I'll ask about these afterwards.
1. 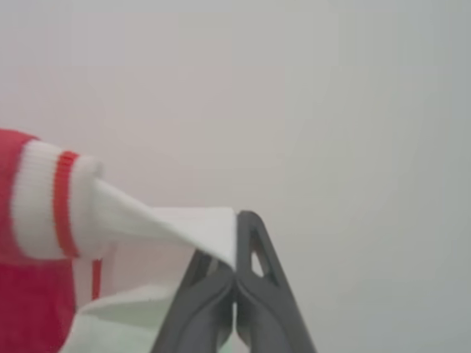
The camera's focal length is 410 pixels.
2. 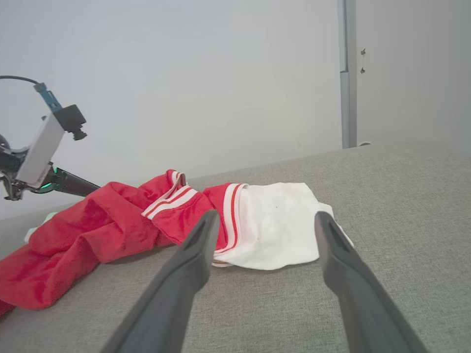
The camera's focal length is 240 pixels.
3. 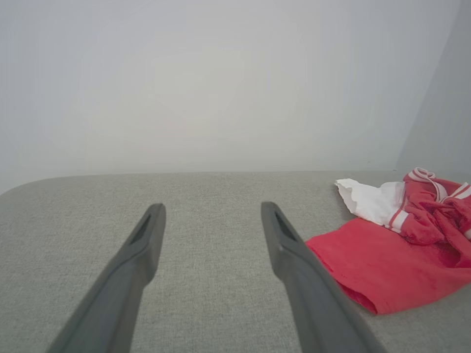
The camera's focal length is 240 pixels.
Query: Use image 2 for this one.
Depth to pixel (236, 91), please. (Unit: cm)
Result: 51.2cm
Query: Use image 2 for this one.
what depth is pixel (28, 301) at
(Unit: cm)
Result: 25.2cm
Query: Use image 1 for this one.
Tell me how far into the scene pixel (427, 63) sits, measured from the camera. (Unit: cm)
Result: 25.1cm
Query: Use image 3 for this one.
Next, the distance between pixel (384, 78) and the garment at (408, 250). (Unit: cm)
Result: 52.2cm
